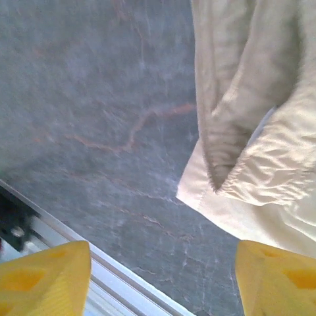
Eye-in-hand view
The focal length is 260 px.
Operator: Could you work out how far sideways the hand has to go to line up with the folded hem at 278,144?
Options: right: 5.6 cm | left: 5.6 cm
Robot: right: 5.6 cm
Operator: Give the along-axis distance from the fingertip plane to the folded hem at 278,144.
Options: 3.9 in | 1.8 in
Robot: 1.8 in
